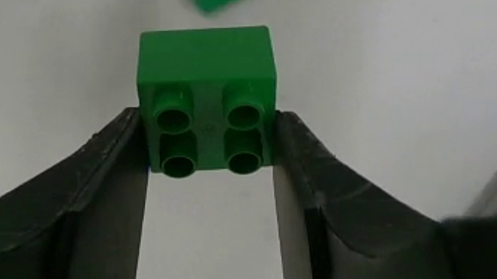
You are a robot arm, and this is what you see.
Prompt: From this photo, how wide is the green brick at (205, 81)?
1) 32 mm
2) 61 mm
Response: 1

